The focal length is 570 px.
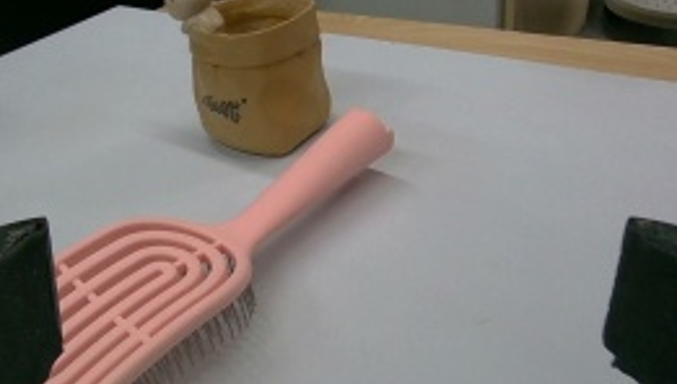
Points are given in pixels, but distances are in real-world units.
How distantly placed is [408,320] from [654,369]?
0.141 meters

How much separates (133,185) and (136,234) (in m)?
0.110

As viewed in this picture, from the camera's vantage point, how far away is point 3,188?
0.345m

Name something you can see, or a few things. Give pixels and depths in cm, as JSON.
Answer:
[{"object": "small tan pouch-shaped cup", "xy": [258, 73], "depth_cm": 30.3}, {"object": "pink hairbrush", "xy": [172, 291], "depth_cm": 20.1}]

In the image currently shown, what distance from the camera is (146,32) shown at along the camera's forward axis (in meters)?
0.583

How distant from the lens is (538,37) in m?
0.479

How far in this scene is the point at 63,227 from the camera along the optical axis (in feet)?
0.984

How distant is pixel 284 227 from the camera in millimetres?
276

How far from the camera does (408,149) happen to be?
1.063 ft

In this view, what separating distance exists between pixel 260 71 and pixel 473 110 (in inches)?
5.25

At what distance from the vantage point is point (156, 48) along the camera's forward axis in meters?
0.533

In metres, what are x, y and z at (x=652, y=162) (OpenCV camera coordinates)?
(0.148, -0.014, 0.284)

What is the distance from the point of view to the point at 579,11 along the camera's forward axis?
6.029 feet

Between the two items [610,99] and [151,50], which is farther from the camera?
[151,50]

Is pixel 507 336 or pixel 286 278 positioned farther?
pixel 286 278

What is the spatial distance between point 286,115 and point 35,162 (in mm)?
187

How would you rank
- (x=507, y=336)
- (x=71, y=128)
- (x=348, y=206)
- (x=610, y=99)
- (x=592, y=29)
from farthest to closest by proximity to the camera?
(x=592, y=29) > (x=71, y=128) > (x=610, y=99) > (x=348, y=206) > (x=507, y=336)

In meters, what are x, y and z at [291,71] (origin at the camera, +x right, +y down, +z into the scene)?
(-0.026, -0.066, 0.311)
